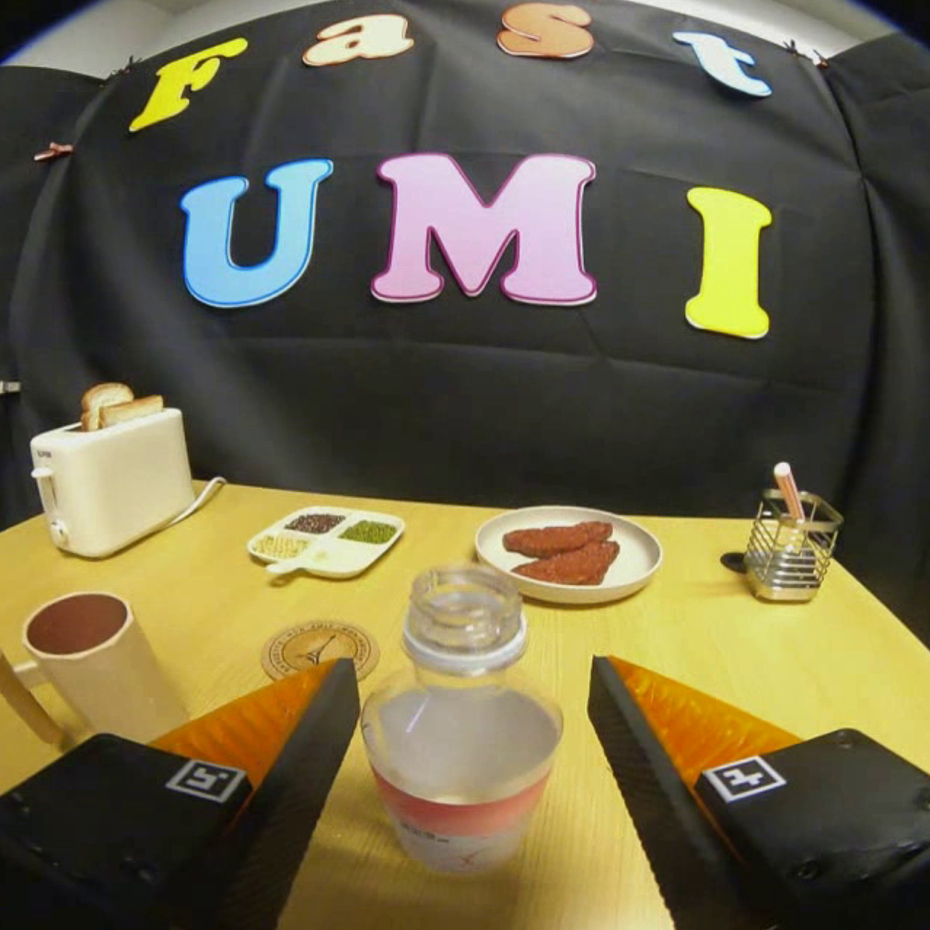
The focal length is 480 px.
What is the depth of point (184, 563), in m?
0.437
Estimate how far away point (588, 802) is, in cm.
18.8
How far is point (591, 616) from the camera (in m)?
0.387
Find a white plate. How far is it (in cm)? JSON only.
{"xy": [636, 563], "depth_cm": 45.3}
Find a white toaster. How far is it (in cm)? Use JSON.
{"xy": [112, 476], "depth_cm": 42.2}
